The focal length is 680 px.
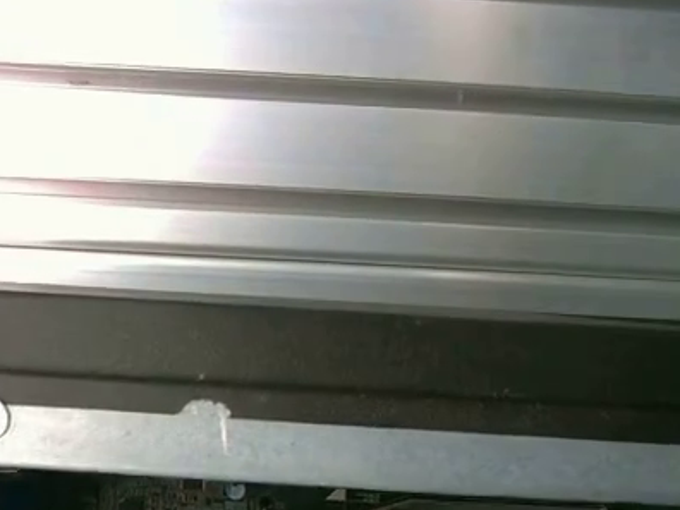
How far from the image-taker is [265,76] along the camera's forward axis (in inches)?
10.04

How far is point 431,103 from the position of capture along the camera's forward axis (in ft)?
0.820

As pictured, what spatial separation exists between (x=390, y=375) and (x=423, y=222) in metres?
0.181

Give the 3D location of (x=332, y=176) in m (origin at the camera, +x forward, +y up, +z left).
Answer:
(0.251, 0.028, 0.002)

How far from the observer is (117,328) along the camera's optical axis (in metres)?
0.074

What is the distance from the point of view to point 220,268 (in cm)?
25.4

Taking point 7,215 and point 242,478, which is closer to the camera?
point 242,478

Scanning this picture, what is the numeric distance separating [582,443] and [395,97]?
0.198 metres

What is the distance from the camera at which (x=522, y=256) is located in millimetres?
244

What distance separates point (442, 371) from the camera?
7.0 centimetres

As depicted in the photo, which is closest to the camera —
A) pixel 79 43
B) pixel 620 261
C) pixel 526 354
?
pixel 526 354

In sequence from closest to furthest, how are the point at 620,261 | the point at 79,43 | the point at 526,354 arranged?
the point at 526,354, the point at 620,261, the point at 79,43

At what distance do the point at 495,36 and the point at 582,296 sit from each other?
3.90 inches

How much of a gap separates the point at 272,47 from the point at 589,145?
12.0cm

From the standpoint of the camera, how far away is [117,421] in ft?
0.242

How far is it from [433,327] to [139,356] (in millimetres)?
31

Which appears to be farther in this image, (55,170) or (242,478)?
(55,170)

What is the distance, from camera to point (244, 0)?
0.257 m

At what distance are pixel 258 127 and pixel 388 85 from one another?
0.049m

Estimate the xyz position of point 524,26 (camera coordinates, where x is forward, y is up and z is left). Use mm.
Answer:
(247, 82, -67)

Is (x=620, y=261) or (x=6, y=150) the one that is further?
(x=6, y=150)

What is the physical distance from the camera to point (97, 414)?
0.074 m

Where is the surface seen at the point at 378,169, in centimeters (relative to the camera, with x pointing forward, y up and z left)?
(25.0, 3.1, -1.5)
